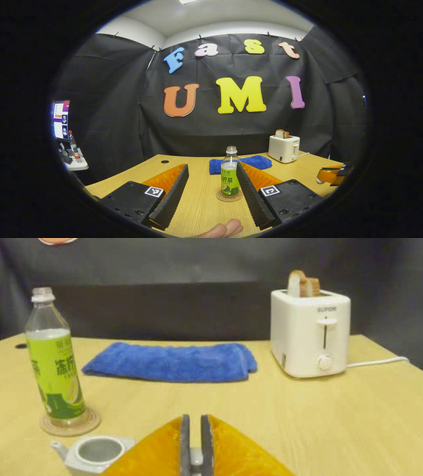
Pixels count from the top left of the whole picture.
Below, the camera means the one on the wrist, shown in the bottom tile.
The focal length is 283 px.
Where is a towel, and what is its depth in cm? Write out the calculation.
Position in the image: (172, 362)
Opposite edges: (87, 362), (256, 363)
Size in pixels = sqrt((256 - 87)^2 + (363 - 362)^2) = 169 px
True size ≈ 38.3 cm
Distance from the camera = focal length * true size / size in pixels = 283 * 38.3 / 169 = 64.1 cm
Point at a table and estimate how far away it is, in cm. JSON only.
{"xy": [376, 443], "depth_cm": 25.0}
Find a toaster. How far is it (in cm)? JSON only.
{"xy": [310, 332], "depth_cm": 47.4}
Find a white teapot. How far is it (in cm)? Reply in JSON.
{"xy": [93, 454], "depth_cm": 22.8}
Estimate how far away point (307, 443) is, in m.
0.29
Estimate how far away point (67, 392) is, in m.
0.34
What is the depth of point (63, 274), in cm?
92.4
